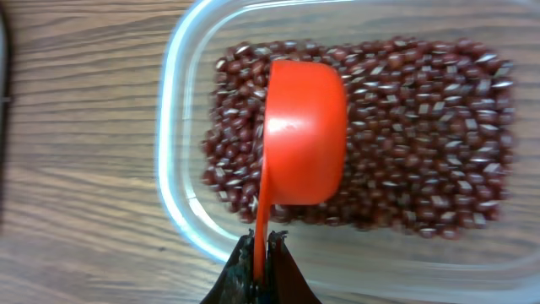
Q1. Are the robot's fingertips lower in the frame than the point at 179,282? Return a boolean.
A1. False.

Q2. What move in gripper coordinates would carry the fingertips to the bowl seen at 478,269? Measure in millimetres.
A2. The hand-frame displacement from the fingertips to the bowl seen at 478,269 is 116 millimetres right, 51 millimetres down and 38 millimetres forward.

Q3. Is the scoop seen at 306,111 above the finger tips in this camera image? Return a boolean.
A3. True.

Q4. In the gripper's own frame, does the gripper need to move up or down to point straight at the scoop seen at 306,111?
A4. In the gripper frame, the vertical direction toward the scoop seen at 306,111 is up.

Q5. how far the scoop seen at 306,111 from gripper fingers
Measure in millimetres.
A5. The Euclidean distance from the gripper fingertips to the scoop seen at 306,111 is 50 millimetres.

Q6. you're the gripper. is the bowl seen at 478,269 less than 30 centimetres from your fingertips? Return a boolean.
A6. true

